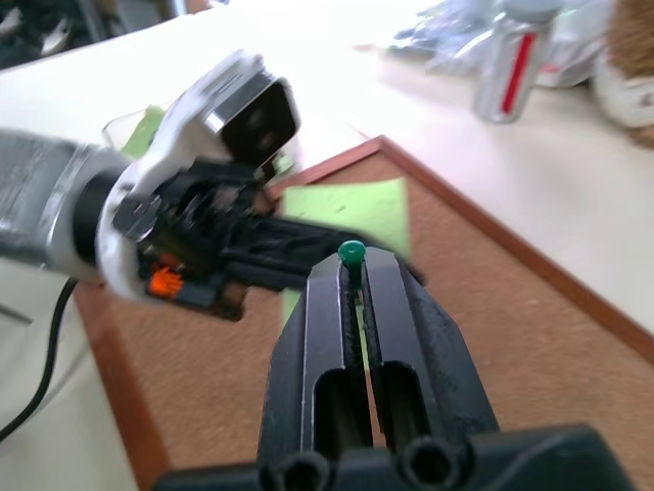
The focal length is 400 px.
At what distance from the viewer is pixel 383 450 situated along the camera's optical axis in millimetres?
52

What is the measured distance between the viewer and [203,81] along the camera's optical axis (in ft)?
0.546

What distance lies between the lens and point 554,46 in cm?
41.1

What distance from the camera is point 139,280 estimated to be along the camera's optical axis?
15.4cm

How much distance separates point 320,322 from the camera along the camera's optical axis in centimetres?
7.2

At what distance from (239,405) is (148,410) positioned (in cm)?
5.4

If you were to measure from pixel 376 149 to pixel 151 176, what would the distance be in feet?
0.896

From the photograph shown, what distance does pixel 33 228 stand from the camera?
15.4cm

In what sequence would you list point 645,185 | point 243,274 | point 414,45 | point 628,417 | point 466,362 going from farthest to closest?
point 414,45, point 645,185, point 628,417, point 243,274, point 466,362

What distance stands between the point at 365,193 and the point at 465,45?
0.791 ft

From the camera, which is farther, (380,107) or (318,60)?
(318,60)

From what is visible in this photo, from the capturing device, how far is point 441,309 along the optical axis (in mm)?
74

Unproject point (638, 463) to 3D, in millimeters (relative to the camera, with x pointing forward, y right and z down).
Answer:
(218, 172, 119)

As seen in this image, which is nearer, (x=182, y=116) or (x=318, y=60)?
(x=182, y=116)

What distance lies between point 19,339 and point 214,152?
0.213 metres

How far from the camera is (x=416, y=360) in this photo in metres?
0.063

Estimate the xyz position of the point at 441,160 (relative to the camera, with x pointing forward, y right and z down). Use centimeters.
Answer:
(39.6, 11.8, -8.4)

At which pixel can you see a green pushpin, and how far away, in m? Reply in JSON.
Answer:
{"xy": [352, 250], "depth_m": 0.096}
